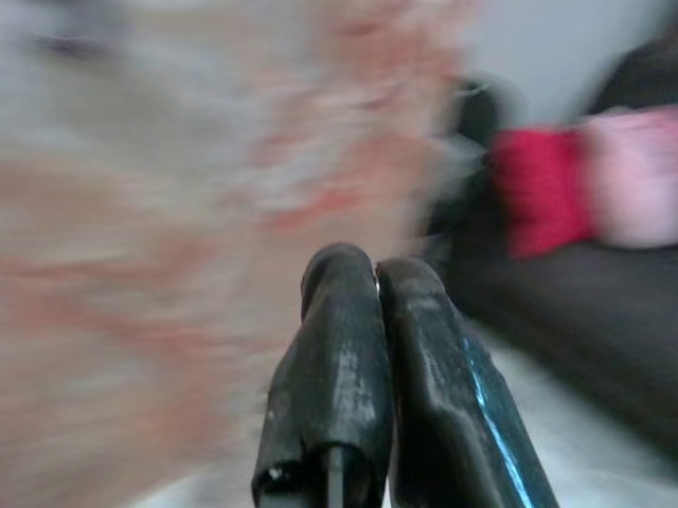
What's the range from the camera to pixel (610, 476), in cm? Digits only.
80.5
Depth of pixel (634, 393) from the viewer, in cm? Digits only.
81.2
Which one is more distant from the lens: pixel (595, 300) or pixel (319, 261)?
pixel (595, 300)
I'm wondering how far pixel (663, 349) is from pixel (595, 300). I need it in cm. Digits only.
13.6
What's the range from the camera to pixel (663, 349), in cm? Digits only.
77.9
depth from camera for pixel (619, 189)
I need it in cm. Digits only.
82.4
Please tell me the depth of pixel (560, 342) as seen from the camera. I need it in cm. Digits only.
90.6
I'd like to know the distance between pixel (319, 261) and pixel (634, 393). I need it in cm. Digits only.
96.0
